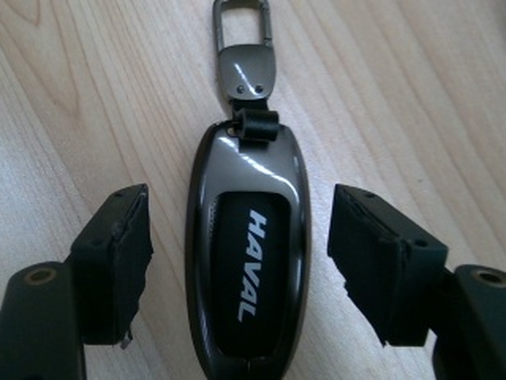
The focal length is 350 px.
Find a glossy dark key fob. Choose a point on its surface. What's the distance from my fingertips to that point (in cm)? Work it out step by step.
Where the fingertips would meet: pixel (238, 209), depth ≈ 11.2 cm
Glossy dark key fob: pixel (247, 222), depth ≈ 11.0 cm
Forward = object depth - fingertip depth = 11.0 - 11.2 = -0.2 cm
Right of the fingertips ≈ 0.3 cm
Down from the fingertips ≈ 0.4 cm
Total distance = sqrt(forward^2 + right^2 + down^2) = sqrt((-0.2)^2 + 0.3^2 + 0.4^2) = 0.5 cm
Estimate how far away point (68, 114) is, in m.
0.129
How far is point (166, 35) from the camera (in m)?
0.131
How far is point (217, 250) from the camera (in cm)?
11.1
